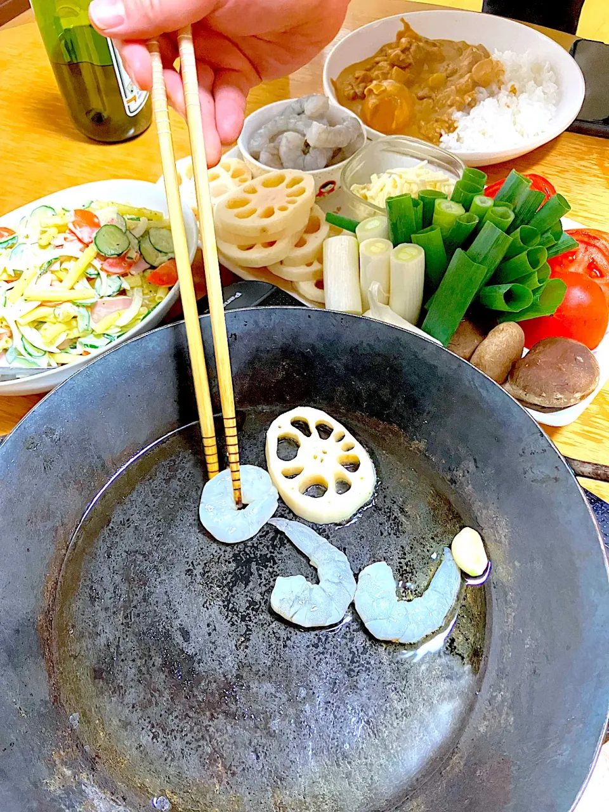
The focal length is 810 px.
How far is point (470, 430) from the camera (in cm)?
46.6
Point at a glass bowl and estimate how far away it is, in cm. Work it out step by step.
Pixel: (391, 160)
Endpoints: (340, 184), (446, 150)
Apparent span = sqrt((446 - 340)^2 + (184 - 150)^2) = 111 px
Real span: about 8.3 cm
Depth = focal length * real span / apparent span = 810 * 8.3 / 111 = 60.6 cm
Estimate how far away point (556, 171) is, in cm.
67.2
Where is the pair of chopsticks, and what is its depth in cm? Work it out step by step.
Pixel: (206, 257)
Endpoints: (180, 32), (238, 504)
Apparent span = sqrt((238 - 180)^2 + (504 - 32)^2) = 476 px
Real span: about 26.5 cm
Depth = focal length * real span / apparent span = 810 * 26.5 / 476 = 45.1 cm
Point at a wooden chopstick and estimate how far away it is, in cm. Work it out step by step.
Pixel: (210, 252)
Endpoints: (184, 28), (240, 506)
Apparent span = sqrt((240 - 184)^2 + (506 - 28)^2) = 481 px
Real span: about 26.8 cm
Depth = focal length * real span / apparent span = 810 * 26.8 / 481 = 45.1 cm
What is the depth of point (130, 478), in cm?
47.8
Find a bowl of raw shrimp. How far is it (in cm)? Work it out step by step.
Pixel: (302, 139)
Endpoints: (238, 138), (365, 139)
Apparent span = sqrt((365 - 238)^2 + (139 - 138)^2) = 127 px
Real span: about 9.6 cm
Depth = focal length * real span / apparent span = 810 * 9.6 / 127 = 61.2 cm
